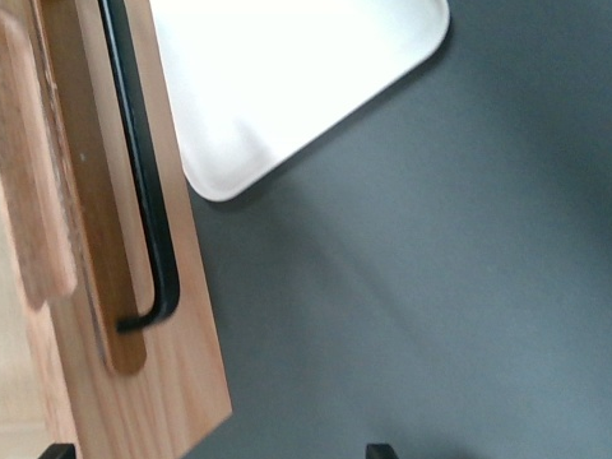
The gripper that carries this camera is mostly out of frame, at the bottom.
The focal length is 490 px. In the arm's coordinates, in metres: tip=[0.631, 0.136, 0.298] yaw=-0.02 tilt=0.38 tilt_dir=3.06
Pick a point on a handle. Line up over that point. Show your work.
Handle: pixel (111, 4)
Spot straight below the gripper: (366, 307)
Offset right in the image ≈ -0.069 m
Offset up in the image ≈ 0.170 m
Image right, in the arm's axes = (cos(yaw), sin(yaw)) = (cos(-0.02), sin(-0.02)) = (1.000, -0.020)
Image up, in the arm's axes = (-sin(yaw), cos(yaw)) = (0.020, 1.000)
Move = offset right · image right + offset up · image up = -0.069 · (1.000, -0.020) + 0.170 · (0.020, 1.000) = (-0.066, 0.171) m
Goal = tip + move = (0.631, 0.136) + (-0.066, 0.171) = (0.565, 0.307) m
Length of the move = √((-0.066)² + 0.171²) = 0.183 m
Lined up before the move (within 0.02 m)? 0.183 ≥ 0.02, so no
